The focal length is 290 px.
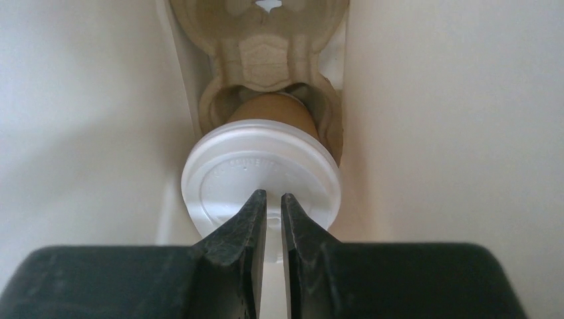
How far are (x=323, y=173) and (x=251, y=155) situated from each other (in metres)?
0.039

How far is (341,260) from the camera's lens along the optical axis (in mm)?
34

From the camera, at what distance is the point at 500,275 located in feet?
0.106

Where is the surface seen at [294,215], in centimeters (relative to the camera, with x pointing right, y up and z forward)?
(0.6, -2.0, 10.8)

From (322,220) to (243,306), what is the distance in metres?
0.101

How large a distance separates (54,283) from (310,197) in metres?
0.134

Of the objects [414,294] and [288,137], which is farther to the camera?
[288,137]

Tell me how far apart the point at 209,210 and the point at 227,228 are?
0.268ft

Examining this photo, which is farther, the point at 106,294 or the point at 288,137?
the point at 288,137

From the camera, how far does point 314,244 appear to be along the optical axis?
8.2 centimetres

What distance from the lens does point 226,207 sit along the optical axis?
0.168m

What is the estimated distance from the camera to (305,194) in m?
0.158

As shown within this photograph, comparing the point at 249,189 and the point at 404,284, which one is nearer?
the point at 404,284

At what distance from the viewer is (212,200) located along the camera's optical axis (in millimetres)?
168

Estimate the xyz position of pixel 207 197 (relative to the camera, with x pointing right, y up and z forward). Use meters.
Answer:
(-0.041, -0.020, 0.167)

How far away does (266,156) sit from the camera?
0.148 metres

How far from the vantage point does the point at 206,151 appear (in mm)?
153

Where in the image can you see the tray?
(263, 54)

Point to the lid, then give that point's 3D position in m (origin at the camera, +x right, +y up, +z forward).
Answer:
(233, 173), at (-0.025, -0.005, 0.156)
